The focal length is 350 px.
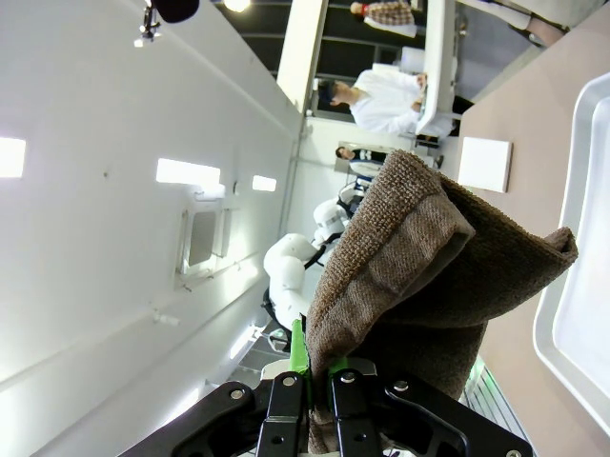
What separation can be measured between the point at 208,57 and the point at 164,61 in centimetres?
58.8

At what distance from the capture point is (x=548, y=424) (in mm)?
316

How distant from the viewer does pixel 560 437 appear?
0.28m

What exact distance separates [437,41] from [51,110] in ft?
6.83

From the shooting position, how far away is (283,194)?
526.9 cm

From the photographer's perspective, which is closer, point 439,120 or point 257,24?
point 439,120

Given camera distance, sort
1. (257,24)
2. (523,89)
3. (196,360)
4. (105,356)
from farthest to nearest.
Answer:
(257,24) > (196,360) > (105,356) > (523,89)

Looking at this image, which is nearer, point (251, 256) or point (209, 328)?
point (209, 328)

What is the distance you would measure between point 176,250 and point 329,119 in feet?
12.00

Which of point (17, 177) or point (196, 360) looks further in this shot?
point (196, 360)

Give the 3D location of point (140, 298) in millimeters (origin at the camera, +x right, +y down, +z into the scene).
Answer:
(-1231, 475, 2398)

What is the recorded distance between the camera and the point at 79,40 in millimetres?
1376

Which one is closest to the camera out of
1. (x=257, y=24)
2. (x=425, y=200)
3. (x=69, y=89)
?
(x=425, y=200)

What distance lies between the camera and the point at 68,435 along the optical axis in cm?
164.0

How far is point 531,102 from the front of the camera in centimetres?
52.9

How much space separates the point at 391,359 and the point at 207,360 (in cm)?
391.6

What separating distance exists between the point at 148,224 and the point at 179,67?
1209 millimetres

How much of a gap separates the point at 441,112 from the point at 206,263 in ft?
8.40

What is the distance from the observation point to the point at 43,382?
4.845 ft

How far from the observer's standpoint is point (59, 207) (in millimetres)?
1557

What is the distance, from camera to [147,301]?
8.123ft

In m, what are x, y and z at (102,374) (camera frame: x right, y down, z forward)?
(-1.408, 0.973, 2.011)

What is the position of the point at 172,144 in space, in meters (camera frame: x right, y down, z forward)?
(-1.011, -0.696, 2.476)
